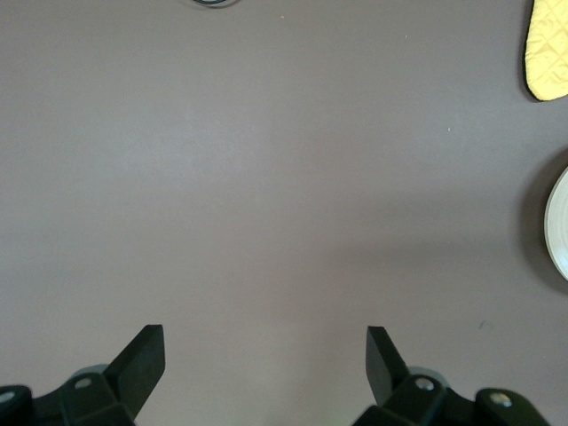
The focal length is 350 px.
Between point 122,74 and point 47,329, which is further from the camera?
point 47,329

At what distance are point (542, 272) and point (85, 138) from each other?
0.90 m

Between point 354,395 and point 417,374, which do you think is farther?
point 354,395

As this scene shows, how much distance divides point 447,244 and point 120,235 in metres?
0.62

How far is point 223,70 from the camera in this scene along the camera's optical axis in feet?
2.03

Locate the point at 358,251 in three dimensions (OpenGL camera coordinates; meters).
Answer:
(0.135, -0.066, -0.650)

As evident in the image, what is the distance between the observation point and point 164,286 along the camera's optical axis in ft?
2.20

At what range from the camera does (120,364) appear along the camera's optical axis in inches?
4.67

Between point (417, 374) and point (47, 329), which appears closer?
point (417, 374)

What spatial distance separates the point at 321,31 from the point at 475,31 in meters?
0.27

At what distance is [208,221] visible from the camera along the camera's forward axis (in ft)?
2.14

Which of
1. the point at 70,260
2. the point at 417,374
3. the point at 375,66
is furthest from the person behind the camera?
the point at 70,260

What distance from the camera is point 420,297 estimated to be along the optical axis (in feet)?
2.16

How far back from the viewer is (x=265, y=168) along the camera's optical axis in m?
0.64

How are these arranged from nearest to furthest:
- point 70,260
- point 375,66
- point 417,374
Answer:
point 417,374
point 375,66
point 70,260

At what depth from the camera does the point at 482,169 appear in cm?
62.5

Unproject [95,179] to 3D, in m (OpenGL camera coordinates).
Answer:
(-0.364, 0.071, -0.650)

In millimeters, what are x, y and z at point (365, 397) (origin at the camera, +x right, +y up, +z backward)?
(158, -363, -687)

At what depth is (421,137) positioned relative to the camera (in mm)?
621

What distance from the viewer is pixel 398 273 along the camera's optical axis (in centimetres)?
65.3

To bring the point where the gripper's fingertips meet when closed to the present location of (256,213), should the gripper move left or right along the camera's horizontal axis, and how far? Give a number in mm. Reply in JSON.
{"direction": "left", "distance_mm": 47}

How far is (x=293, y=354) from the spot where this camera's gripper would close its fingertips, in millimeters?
558

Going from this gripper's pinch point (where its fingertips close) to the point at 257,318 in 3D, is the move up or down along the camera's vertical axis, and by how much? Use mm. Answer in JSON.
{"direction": "down", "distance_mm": 136}

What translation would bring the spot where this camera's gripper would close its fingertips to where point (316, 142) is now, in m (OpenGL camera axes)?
(0.064, 0.198, -0.463)

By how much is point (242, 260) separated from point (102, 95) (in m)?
0.40

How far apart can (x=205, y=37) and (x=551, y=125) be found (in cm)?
64.0

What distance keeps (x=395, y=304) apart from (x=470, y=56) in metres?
0.47
